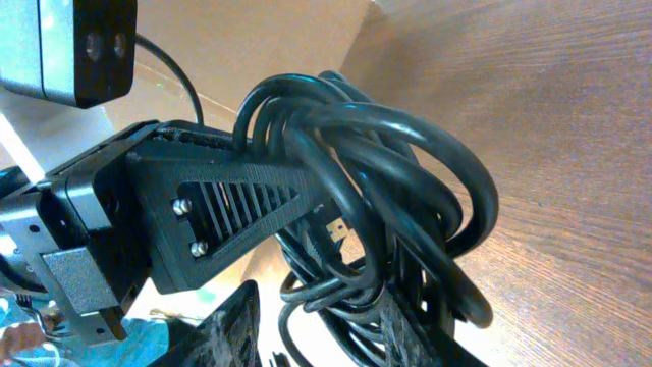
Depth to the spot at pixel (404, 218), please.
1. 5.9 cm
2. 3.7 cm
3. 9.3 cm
3
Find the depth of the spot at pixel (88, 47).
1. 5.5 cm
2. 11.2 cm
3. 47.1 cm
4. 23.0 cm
2
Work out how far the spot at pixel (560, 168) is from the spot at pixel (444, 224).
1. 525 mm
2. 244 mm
2
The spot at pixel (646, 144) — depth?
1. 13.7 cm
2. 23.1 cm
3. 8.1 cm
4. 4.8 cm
2
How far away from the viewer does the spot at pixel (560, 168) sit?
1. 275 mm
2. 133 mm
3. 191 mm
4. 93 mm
1
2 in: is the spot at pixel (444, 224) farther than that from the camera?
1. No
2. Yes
2
